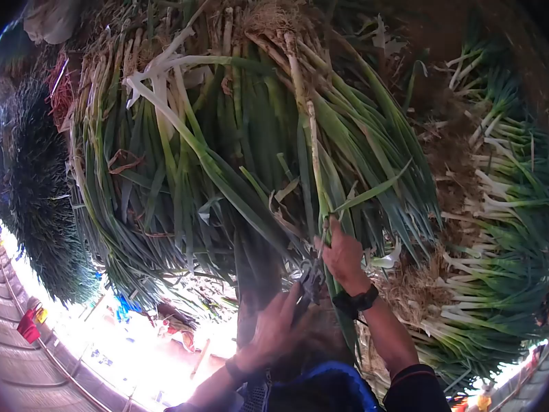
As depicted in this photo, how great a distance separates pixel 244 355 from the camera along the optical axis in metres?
0.323

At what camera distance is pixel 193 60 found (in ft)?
1.447

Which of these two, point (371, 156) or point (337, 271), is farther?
point (371, 156)

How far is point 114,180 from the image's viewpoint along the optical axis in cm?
51.4

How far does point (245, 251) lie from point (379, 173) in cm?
47.3

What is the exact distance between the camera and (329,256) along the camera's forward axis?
16.41 inches

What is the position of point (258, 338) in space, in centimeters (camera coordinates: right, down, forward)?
(-3.1, 24.8, 34.1)

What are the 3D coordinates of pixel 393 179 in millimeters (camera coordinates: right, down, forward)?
(337, -76, 530)

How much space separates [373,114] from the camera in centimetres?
55.1

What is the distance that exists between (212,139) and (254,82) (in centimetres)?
20.1

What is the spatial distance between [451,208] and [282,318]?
33.92 inches

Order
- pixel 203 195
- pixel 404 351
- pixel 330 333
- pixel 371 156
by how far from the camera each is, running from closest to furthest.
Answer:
pixel 404 351 < pixel 330 333 < pixel 371 156 < pixel 203 195

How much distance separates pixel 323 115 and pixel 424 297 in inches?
34.30

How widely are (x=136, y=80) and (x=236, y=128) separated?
1.051 ft

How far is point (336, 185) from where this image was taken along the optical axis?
1.754 ft

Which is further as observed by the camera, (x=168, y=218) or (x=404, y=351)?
(x=168, y=218)

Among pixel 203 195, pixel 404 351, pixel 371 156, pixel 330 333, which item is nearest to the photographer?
pixel 404 351

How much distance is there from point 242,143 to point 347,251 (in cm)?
36.8

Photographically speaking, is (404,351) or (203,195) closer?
(404,351)

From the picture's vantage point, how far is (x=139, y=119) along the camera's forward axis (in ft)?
1.569

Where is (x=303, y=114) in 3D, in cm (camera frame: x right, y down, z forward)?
(7.2, -22.8, 48.8)

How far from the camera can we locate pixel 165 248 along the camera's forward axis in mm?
636

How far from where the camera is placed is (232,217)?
620mm
